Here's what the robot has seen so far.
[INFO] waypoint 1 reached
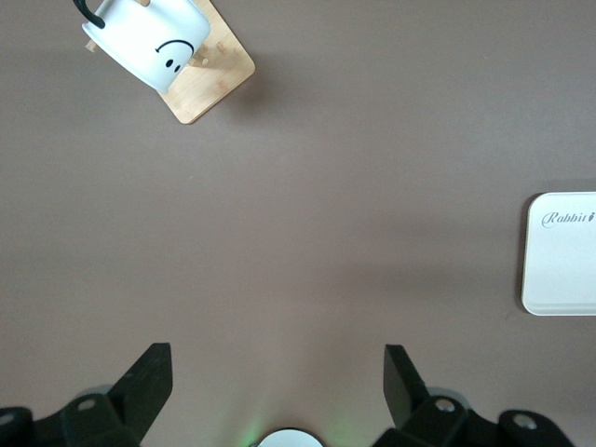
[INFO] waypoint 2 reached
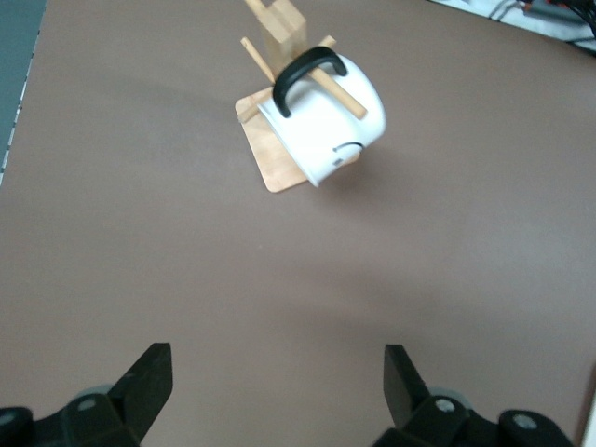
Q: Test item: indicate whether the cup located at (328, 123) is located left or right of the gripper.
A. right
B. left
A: A.
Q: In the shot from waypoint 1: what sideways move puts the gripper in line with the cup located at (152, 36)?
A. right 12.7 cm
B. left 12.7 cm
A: B.
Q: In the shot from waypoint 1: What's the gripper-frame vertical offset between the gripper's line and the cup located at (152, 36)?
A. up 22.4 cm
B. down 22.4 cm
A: A.
